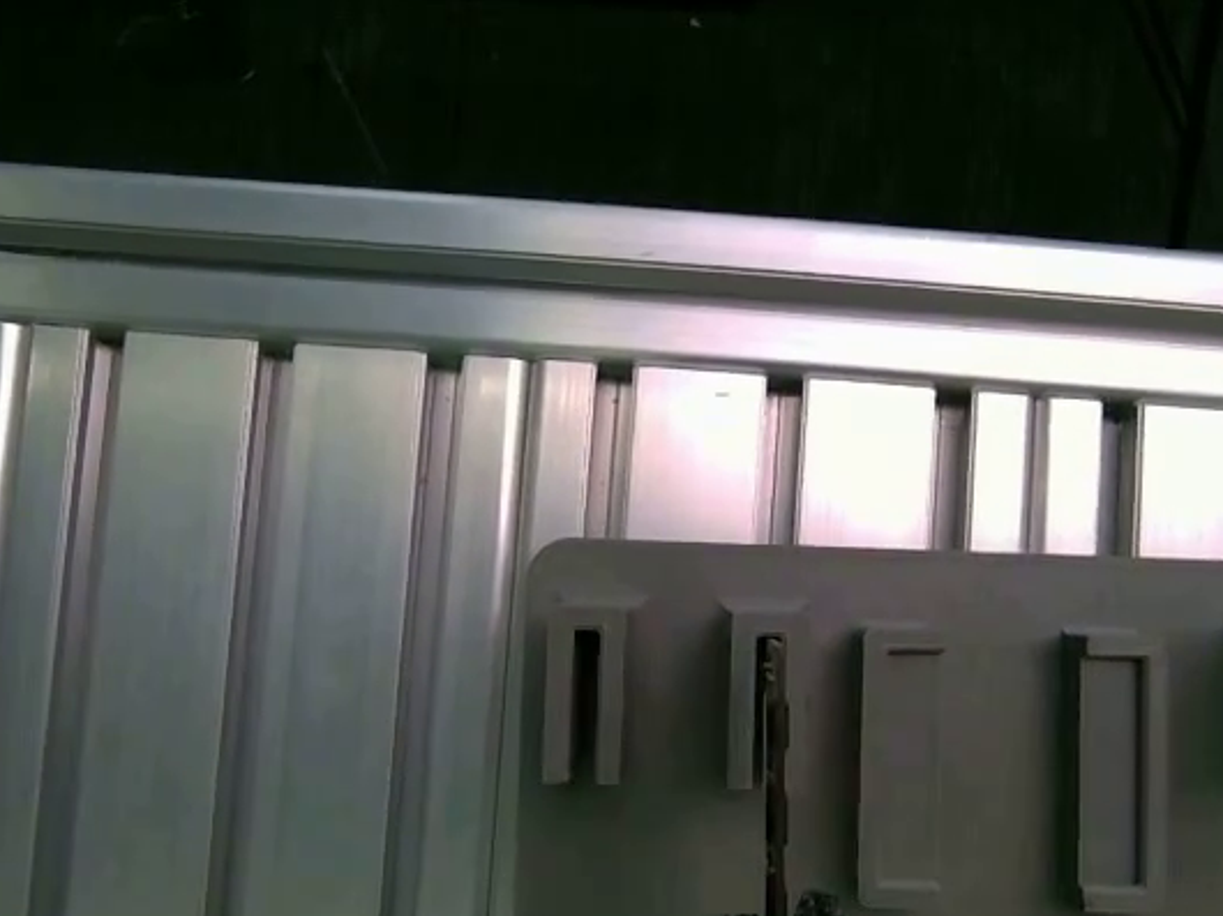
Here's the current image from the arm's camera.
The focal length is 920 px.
Operator: What's the overall length of the grey holder block at (x=1115, y=670)? (in cm)
Robot: 5.9
Operator: Hey, how wide's the grey holder block at (x=1115, y=670)? (in cm)
Robot: 1.9
Operator: So how far away from us is the grey holder block at (x=1115, y=670) in this picture? (in cm)
Robot: 19.5
